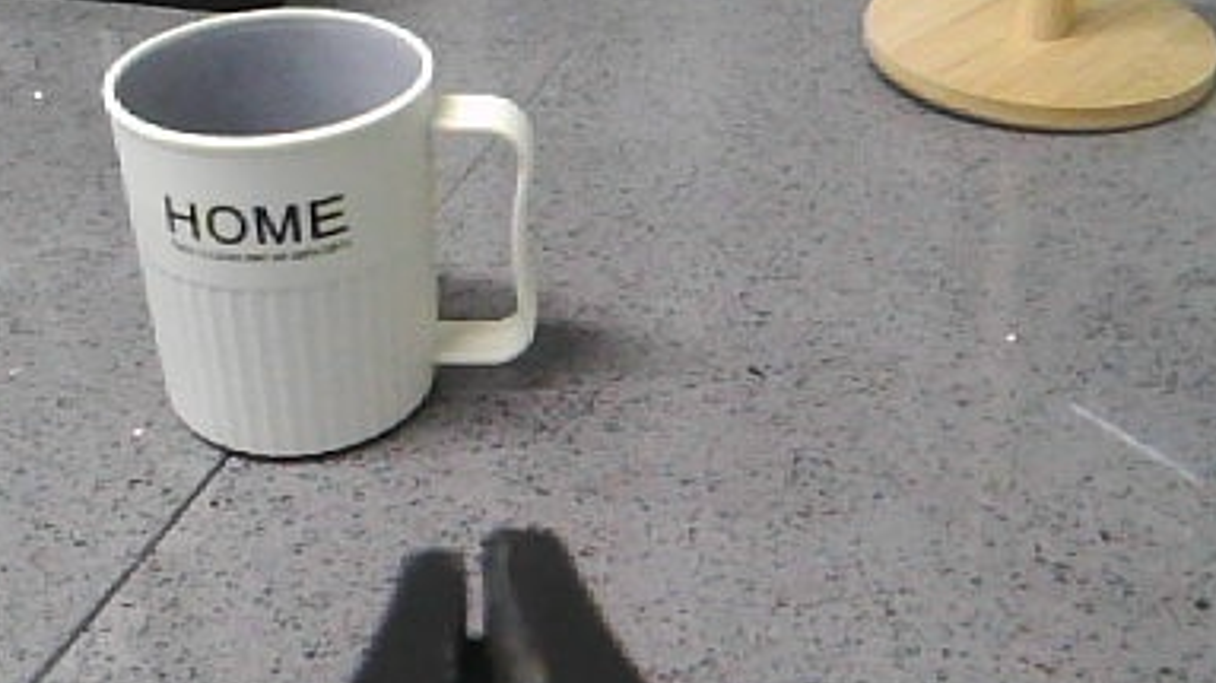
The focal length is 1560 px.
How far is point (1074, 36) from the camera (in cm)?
59.5
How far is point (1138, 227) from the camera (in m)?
0.50
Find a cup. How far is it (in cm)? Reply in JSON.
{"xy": [280, 331], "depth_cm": 38.9}
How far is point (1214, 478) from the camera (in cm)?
39.4
